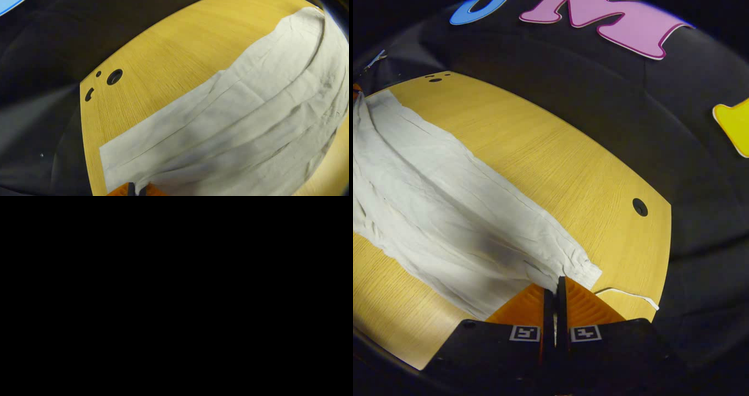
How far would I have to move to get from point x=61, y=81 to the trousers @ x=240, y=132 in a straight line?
That's roughly 52.2 cm.

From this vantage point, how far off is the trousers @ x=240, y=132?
Somewhere near 15.7 cm.

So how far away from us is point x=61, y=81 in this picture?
It's 40.7 cm away.

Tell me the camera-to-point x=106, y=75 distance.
Roughly 40.9 cm from the viewpoint.

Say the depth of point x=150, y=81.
Around 30.9 cm.

